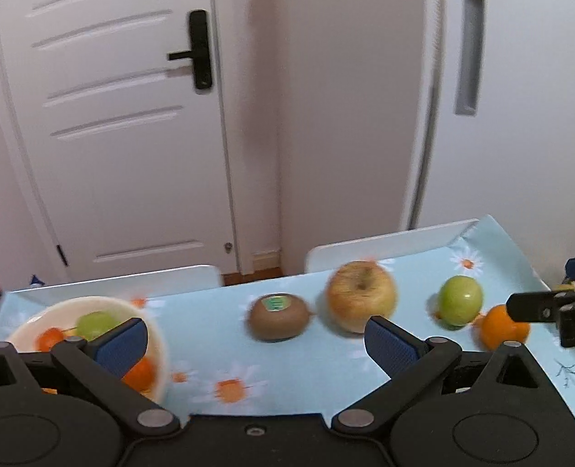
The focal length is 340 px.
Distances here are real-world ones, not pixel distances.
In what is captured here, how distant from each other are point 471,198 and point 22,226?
4.556ft

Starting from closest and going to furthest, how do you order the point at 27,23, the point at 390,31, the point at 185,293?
the point at 185,293 → the point at 390,31 → the point at 27,23

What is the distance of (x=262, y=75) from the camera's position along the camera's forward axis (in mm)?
1066

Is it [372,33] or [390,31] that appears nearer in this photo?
[390,31]

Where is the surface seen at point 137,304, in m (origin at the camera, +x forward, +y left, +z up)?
(0.359, 0.171, -0.082)

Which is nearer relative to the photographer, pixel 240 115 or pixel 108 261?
pixel 240 115

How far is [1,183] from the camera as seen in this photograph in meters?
0.86

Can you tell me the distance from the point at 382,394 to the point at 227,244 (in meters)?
1.39

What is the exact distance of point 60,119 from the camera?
0.94 meters

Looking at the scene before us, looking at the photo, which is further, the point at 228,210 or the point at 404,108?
the point at 228,210

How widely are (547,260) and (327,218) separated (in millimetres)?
678

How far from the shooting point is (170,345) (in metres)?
0.32

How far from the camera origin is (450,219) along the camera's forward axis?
54.4 cm

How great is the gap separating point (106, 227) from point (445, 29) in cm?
128.8

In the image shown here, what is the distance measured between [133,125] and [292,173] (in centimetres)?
56.9

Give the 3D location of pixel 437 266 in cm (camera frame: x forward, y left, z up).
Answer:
(42.4, -20.2, -4.2)

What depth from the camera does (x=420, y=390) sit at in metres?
0.07

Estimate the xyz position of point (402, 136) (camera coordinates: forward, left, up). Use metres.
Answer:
(0.464, -0.170, 0.141)

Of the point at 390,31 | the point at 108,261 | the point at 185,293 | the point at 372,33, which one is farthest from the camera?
the point at 108,261

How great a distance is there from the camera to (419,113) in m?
0.41

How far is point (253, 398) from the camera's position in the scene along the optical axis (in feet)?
0.91

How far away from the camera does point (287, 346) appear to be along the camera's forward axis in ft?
1.06

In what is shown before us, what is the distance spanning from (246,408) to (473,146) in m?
0.49
